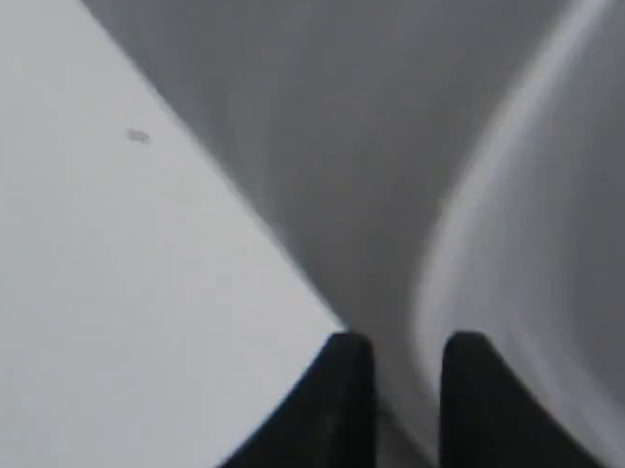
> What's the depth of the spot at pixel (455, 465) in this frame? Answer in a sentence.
In this image, the depth of the spot at pixel (455, 465) is roughly 3.9 inches.
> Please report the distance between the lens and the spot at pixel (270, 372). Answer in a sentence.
Along the camera's viewing axis, the spot at pixel (270, 372) is 18.7 inches out.
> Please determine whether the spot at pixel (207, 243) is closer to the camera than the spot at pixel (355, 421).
no
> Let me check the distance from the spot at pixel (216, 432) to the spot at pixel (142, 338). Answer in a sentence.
The straight-line distance between the spot at pixel (216, 432) and the spot at pixel (142, 338) is 2.6 inches.
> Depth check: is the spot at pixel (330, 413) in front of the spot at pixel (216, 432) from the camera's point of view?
yes
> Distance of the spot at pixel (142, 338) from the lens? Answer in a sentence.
The depth of the spot at pixel (142, 338) is 15.9 inches.
